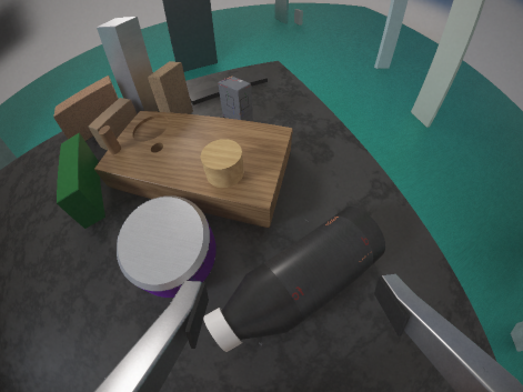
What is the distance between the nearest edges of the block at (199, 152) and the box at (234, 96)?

24 mm

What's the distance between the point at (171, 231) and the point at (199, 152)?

86 mm

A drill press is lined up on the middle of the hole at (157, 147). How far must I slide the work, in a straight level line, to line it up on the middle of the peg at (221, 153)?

87 mm

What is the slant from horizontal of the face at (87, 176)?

90°

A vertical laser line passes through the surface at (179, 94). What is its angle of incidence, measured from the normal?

90°

